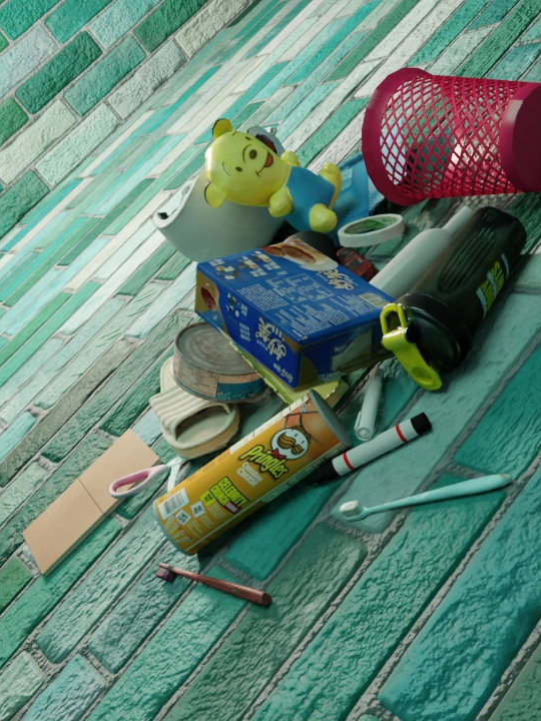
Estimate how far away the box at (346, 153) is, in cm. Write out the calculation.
Opposite edges: (351, 120), (390, 254)
Real span ≈ 21.7 cm
Apparent span = √((390 − 351)² + (254 − 120)²) = 140 px
Focal length ≈ 920 px
Distance from the camera = focal length × real span ÷ apparent span = 920 × 21.7 ÷ 140 = 142.6 cm
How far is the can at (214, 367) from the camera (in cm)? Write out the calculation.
Opposite edges: (181, 329), (246, 401)
Real span ≈ 12.5 cm
Apparent span = √((246 − 181)² + (401 − 329)²) = 97 px
Distance from the camera = focal length × real span ÷ apparent span = 920 × 12.5 ÷ 97 = 118.6 cm
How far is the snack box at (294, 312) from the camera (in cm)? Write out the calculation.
Opposite edges: (195, 300), (393, 300)
Real span ≈ 22.8 cm
Apparent span = 393 − 195 = 198 px
Distance from the camera = focal length × real span ÷ apparent span = 920 × 22.8 ÷ 198 = 105.9 cm
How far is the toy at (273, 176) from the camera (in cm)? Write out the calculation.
Opposite edges: (204, 158), (339, 194)
Real span ≈ 20.6 cm
Apparent span = √((339 − 204)² + (194 − 158)²) = 140 px
Distance from the camera = focal length × real span ÷ apparent span = 920 × 20.6 ÷ 140 = 135.4 cm
